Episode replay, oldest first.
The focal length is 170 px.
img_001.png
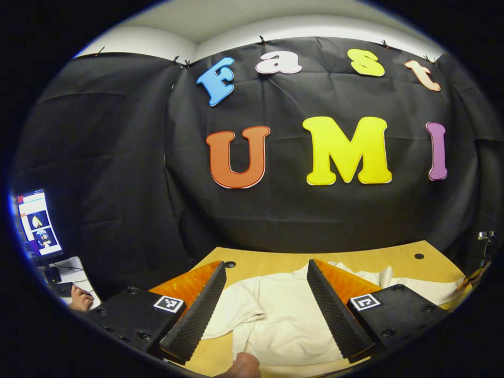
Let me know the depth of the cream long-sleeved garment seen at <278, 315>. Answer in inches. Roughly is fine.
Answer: 12 inches.
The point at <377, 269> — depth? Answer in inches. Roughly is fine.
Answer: 16 inches.
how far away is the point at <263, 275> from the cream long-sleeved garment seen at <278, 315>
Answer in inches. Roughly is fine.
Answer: 9 inches.
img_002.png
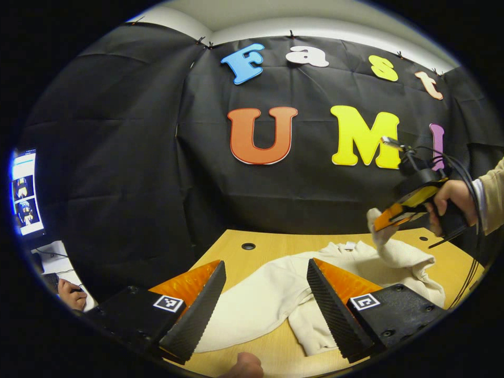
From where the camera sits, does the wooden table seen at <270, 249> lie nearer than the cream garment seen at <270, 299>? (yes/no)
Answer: No.
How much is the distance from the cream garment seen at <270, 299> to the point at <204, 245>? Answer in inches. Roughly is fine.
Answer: 24 inches.
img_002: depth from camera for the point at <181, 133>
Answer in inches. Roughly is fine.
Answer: 29 inches.
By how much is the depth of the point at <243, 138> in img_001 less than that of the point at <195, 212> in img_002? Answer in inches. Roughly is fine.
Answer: 4 inches.
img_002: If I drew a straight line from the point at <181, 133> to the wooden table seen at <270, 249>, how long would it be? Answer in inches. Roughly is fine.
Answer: 28 inches.
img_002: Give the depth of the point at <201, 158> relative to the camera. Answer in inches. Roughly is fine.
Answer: 28 inches.
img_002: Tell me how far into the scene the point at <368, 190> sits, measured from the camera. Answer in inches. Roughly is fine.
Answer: 22 inches.
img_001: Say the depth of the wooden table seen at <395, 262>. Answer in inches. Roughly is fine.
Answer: 17 inches.
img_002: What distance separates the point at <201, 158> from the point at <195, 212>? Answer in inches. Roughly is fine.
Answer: 12 inches.
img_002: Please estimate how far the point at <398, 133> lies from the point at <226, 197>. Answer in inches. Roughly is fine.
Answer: 33 inches.
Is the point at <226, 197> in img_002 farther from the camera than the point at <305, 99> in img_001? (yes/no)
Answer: Yes.
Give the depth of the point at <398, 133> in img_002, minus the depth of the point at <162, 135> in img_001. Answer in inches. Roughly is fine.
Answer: -12 inches.
